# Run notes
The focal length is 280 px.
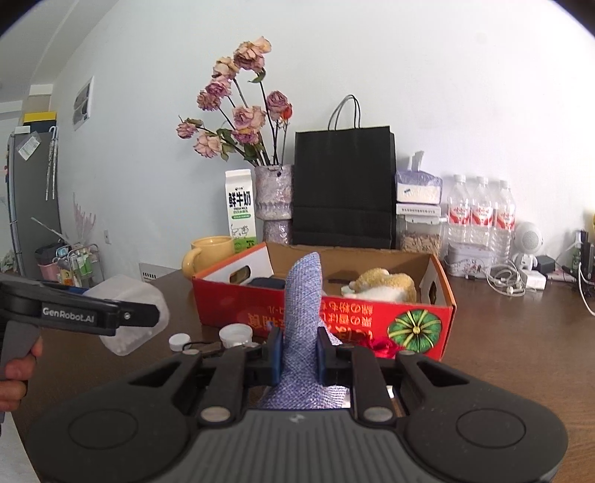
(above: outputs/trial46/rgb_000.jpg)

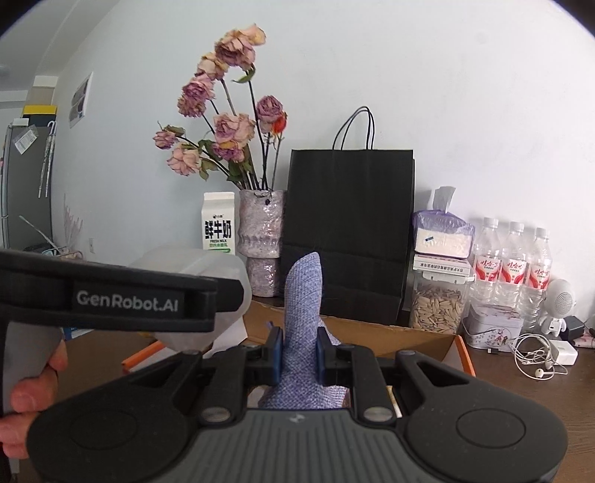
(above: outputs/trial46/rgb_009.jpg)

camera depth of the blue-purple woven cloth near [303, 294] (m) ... 0.143
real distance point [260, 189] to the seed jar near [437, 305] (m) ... 0.436
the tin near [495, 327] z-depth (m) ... 0.383
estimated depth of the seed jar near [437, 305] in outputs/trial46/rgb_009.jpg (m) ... 0.441
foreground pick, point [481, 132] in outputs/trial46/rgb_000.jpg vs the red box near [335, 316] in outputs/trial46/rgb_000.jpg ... red box near [335, 316] in outputs/trial46/rgb_000.jpg
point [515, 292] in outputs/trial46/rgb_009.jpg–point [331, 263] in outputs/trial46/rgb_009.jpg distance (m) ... 0.390
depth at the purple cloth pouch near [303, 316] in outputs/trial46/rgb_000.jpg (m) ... 0.135
